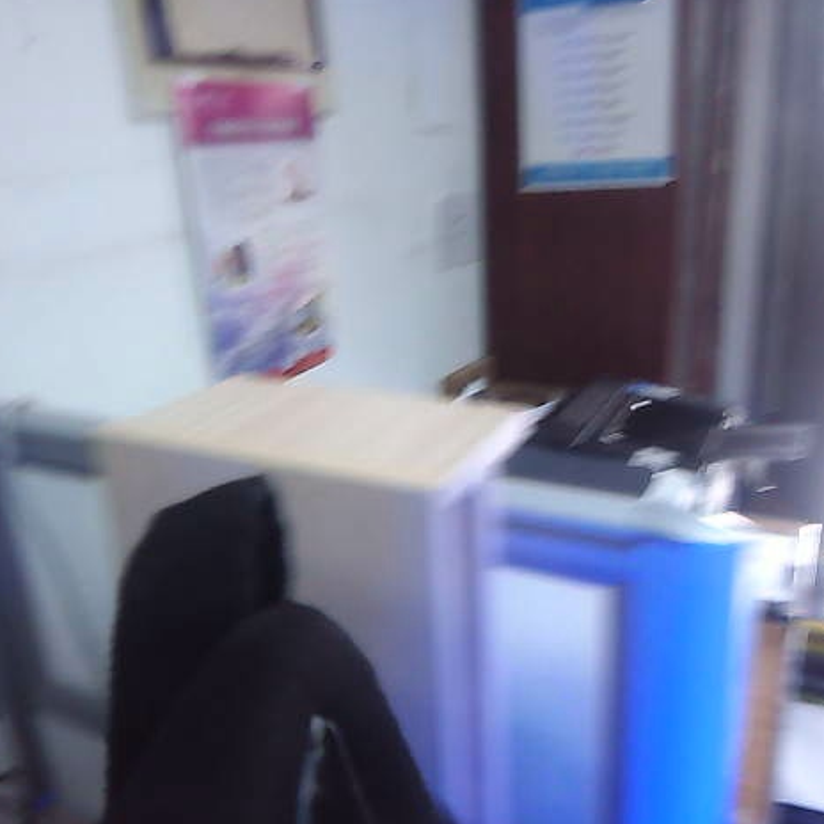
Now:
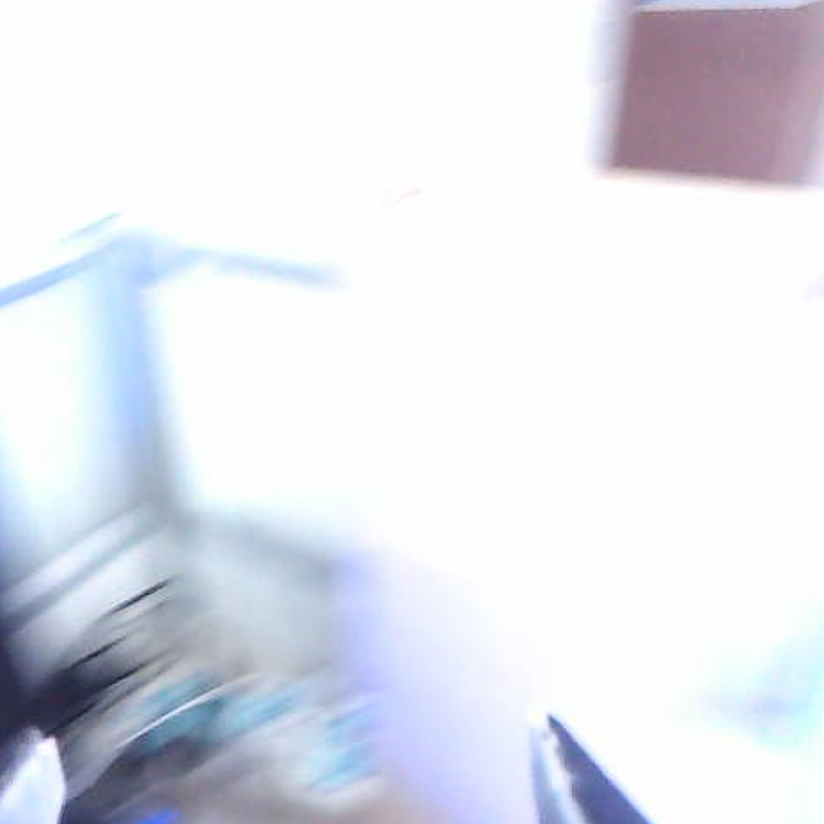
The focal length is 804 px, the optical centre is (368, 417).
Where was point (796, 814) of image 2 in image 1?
out of view
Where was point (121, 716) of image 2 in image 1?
out of view
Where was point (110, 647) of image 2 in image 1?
out of view
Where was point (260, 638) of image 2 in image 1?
out of view
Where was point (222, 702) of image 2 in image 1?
out of view
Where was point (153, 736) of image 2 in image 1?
out of view
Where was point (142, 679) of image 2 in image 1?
out of view
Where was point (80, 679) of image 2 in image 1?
out of view
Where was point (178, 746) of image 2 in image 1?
out of view
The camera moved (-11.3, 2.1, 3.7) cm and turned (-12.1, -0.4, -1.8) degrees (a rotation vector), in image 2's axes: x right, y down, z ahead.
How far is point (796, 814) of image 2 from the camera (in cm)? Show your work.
Match in image 1: out of view, so can't triangulate
Depth by eye ≈ 55.8 cm
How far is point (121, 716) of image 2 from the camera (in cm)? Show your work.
Match in image 1: out of view, so can't triangulate
Depth by eye ≈ 72.3 cm
